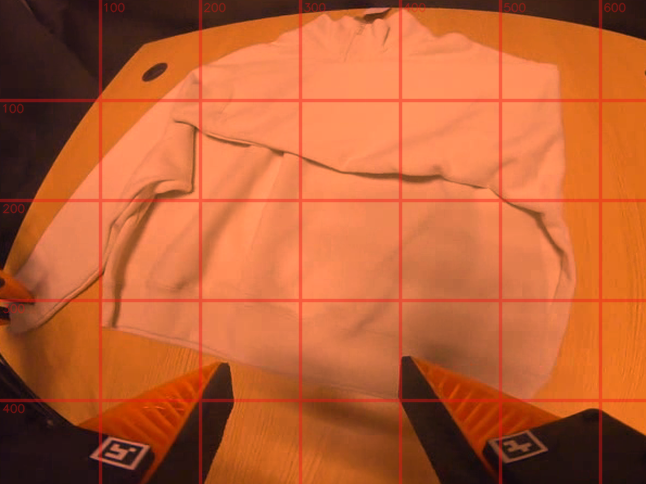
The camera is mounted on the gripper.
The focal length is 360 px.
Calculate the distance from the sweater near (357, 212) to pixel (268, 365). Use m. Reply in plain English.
Going straight from the sweater near (357, 212) to pixel (268, 365) covers 0.167 meters.

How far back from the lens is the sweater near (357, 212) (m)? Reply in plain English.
The estimated depth of the sweater near (357, 212) from the camera is 0.307 meters.

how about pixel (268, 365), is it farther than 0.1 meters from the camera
yep

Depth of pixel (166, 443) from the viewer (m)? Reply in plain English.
The range from the camera to pixel (166, 443) is 0.082 meters.

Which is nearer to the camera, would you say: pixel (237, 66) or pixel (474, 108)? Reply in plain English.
Weighing pixel (237, 66) against pixel (474, 108) for camera distance, the nearer is pixel (474, 108).

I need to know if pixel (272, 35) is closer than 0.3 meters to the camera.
nope

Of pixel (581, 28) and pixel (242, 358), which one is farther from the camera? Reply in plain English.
Depth comparison of pixel (242, 358) and pixel (581, 28): the farther is pixel (581, 28).

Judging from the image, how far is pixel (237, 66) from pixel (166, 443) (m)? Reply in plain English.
The segment joining pixel (237, 66) and pixel (166, 443) has a length of 0.517 meters.

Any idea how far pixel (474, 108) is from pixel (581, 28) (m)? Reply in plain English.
Straight-line distance, pixel (474, 108) to pixel (581, 28): 0.373 meters.

